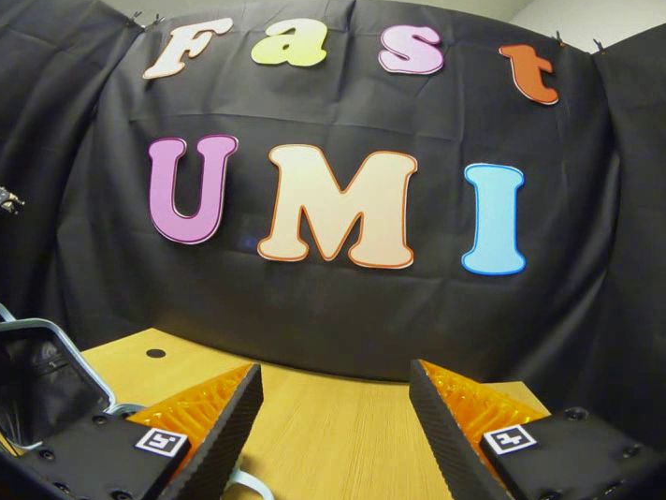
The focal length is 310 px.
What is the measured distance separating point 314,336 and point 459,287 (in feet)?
1.278

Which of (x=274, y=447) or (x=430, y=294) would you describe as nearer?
(x=274, y=447)

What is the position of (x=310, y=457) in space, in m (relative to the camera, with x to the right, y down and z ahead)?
(-0.042, 0.412, 0.410)

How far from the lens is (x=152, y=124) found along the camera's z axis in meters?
0.754

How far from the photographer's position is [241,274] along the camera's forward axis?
2.427 feet

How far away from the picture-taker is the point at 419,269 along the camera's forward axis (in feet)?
2.338

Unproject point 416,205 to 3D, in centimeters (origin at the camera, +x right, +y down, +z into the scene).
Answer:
(20.7, -12.3, 71.7)

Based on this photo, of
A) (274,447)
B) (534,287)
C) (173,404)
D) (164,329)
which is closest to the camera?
(173,404)

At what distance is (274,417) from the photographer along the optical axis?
1.697ft

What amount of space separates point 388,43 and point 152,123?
79.7 centimetres

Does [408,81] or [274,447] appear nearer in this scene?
[274,447]

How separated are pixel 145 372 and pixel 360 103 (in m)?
0.957

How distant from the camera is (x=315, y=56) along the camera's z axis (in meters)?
0.728

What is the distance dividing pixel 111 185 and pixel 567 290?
1448mm

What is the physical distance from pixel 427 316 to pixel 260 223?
1.601ft

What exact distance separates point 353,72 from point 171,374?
40.36 inches

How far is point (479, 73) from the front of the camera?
0.687m

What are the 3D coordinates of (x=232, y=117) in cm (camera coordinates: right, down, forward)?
(-28.2, -41.2, 73.0)

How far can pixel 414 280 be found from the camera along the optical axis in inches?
28.07

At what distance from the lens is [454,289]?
703 millimetres

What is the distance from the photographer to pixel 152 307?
2.548 feet

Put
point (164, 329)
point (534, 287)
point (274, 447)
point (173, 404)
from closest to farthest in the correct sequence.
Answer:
point (173, 404) < point (274, 447) < point (534, 287) < point (164, 329)

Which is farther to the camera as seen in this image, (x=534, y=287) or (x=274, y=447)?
(x=534, y=287)
